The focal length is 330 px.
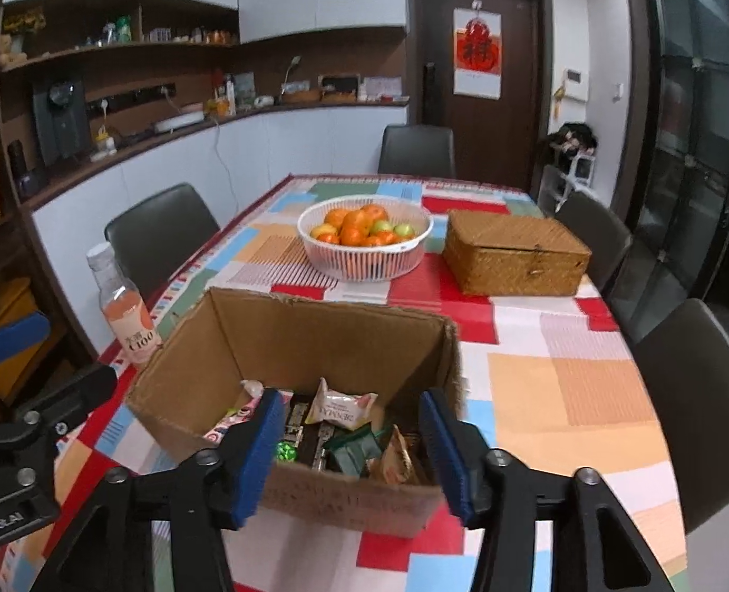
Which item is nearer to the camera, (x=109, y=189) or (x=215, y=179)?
(x=109, y=189)

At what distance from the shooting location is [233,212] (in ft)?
5.330

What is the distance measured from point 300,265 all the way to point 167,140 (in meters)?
0.972

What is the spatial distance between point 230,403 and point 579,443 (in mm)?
414

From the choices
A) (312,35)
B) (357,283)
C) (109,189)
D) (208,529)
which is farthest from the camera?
(312,35)

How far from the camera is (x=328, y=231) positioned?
2.041 ft

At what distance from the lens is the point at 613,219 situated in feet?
1.930

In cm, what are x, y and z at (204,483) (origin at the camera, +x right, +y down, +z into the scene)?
(-4.0, 4.7, 6.5)

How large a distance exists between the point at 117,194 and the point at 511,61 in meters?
2.404

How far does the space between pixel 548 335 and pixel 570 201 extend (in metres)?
0.587

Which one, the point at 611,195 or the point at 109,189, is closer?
the point at 109,189

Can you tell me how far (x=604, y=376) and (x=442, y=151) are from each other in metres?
1.427

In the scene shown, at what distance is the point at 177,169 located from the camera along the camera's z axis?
112.6 centimetres

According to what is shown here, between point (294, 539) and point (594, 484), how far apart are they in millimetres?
272

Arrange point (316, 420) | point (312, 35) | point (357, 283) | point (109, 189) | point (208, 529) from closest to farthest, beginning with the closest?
point (208, 529)
point (316, 420)
point (357, 283)
point (109, 189)
point (312, 35)

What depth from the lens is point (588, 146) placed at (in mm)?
1529

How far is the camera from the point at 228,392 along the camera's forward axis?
33.2cm

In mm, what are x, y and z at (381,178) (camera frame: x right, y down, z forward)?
(62, -416, 1099)

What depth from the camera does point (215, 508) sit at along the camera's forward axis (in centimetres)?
6.0

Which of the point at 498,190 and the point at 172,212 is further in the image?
the point at 498,190

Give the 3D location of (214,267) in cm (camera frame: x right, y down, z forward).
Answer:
(-30.1, -6.0, 60.7)

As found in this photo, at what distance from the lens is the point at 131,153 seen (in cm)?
85.8

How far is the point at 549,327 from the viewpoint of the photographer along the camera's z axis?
0.456 metres
